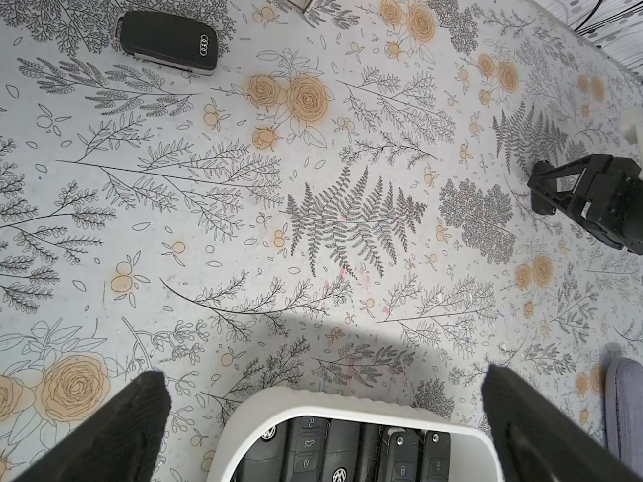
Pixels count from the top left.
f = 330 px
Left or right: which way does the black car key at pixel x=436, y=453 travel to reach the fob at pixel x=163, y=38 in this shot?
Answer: left
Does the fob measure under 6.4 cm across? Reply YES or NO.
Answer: YES
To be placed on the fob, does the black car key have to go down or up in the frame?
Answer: up
